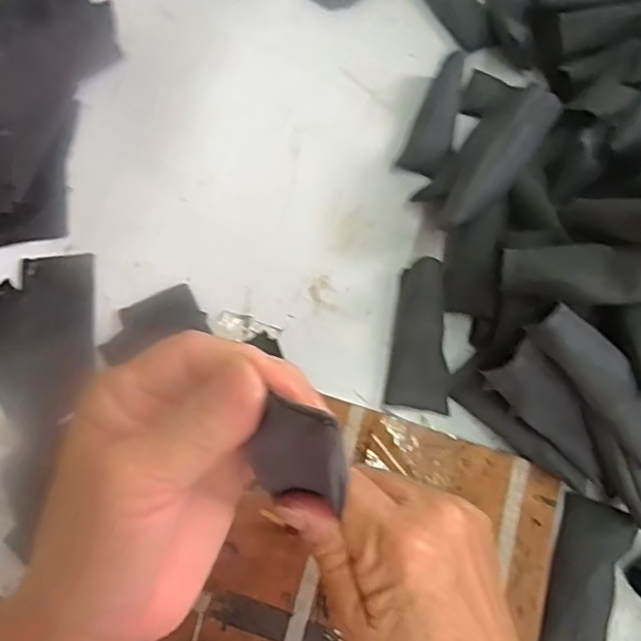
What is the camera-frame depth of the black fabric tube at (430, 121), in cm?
48.1
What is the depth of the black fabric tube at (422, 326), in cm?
41.1
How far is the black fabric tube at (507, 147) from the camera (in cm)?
39.7
